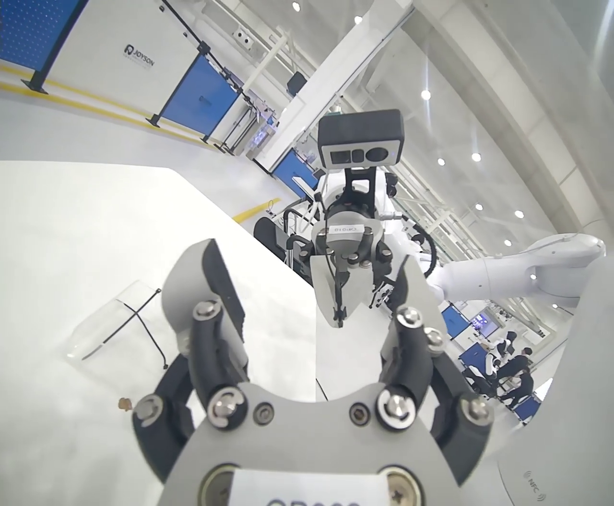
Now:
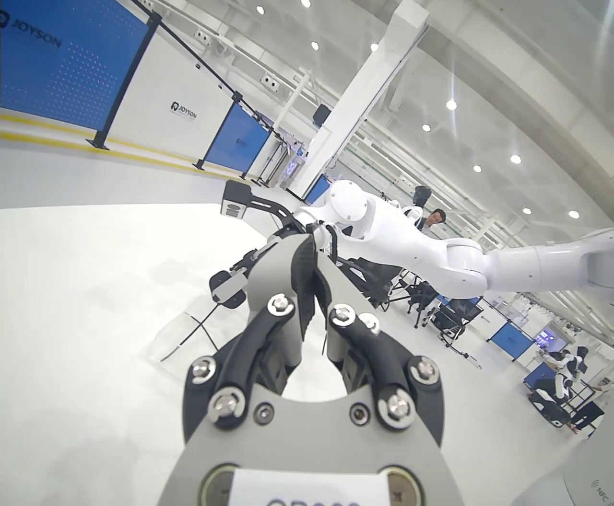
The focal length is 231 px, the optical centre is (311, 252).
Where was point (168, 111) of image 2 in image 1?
[120, 55]
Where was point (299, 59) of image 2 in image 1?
[277, 18]
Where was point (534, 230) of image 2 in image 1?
[482, 225]
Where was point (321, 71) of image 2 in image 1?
[300, 35]
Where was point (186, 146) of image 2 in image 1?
[140, 98]
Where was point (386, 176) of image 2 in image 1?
hidden
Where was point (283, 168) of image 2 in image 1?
[251, 136]
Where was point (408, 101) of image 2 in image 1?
[385, 84]
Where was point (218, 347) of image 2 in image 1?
[156, 339]
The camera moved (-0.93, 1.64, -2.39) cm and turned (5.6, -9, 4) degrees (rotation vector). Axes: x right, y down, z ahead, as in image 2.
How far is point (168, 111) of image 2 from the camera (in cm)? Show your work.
In image 1: (120, 55)
Lens distortion: too large to triangulate
Estimated depth ≈ 219.1 cm
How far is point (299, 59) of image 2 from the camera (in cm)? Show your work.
In image 1: (277, 18)
Lens distortion: too large to triangulate
Estimated depth ≈ 469.7 cm
